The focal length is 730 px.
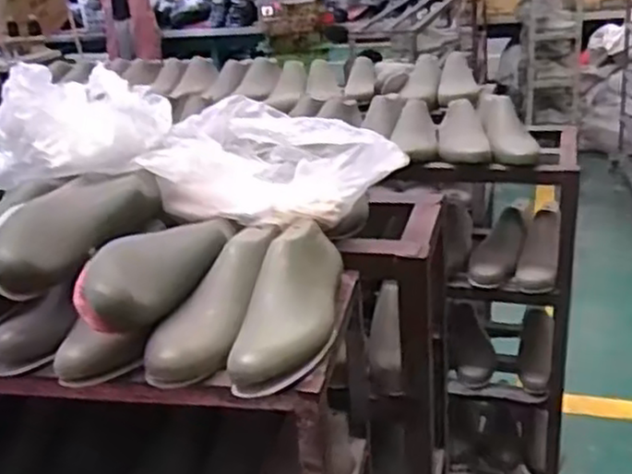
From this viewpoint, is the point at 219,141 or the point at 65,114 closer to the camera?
the point at 65,114

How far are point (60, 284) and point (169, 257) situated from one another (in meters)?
0.134

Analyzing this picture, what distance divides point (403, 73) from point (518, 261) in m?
0.600

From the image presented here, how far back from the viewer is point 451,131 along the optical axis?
133.5 cm

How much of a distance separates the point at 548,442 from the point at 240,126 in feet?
2.895

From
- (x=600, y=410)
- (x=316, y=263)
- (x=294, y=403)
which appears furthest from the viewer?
(x=600, y=410)

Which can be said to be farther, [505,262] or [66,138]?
[505,262]

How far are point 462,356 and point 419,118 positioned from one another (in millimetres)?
476

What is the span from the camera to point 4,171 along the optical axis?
0.928m

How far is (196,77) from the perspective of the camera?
6.078 ft

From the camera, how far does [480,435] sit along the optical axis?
5.046 feet

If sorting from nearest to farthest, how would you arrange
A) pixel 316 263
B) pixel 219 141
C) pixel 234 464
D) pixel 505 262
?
pixel 316 263 → pixel 234 464 → pixel 219 141 → pixel 505 262

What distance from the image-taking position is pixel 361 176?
896 mm

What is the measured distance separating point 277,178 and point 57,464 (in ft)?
1.516

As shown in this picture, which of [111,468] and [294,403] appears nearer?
[294,403]

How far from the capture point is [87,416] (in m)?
0.955

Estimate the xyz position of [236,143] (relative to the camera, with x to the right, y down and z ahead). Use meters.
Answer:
(-0.107, -0.127, 0.992)

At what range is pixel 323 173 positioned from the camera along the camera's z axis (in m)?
0.955

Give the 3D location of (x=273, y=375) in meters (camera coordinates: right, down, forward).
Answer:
(-0.040, 0.132, 0.695)

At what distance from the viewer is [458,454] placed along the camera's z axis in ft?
5.010

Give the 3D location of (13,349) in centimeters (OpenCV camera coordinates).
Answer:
(-31.6, 11.8, 76.6)

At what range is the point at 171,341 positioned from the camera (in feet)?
2.367

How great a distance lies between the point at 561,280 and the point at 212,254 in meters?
0.696
